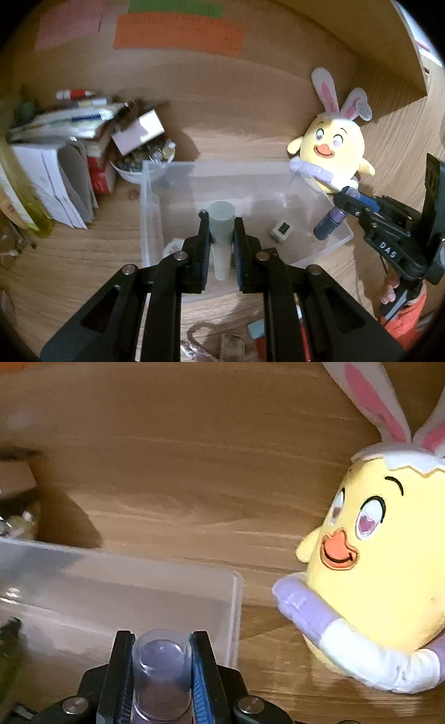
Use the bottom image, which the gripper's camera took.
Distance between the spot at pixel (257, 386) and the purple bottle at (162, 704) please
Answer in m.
0.266 metres.
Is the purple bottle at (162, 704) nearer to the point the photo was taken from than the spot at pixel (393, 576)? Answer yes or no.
Yes.
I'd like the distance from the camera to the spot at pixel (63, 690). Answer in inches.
8.2 inches.
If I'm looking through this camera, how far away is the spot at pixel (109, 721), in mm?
64 millimetres.
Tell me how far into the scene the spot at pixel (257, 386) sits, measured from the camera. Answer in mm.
275 millimetres.
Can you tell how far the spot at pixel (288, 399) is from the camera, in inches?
10.9 inches.
